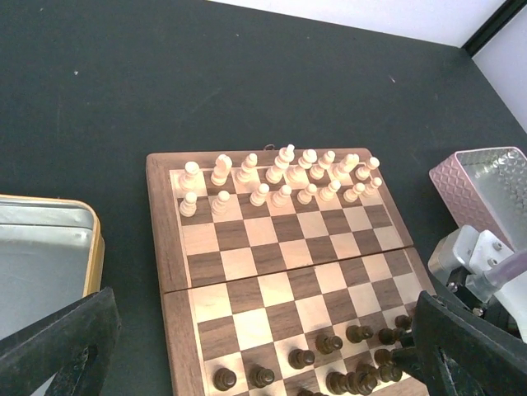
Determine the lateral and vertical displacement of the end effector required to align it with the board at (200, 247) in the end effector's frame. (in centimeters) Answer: Left: 6.2 cm, down: 9.7 cm
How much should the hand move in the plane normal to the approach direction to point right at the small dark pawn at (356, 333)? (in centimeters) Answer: Right: 8.2 cm, down: 16.8 cm
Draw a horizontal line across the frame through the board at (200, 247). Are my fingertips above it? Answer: No
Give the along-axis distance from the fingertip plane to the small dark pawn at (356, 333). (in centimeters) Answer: Around 14.4 cm
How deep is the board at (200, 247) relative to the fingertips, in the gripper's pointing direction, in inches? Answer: Around 7.0 in
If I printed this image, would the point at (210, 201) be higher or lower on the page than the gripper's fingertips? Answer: Higher
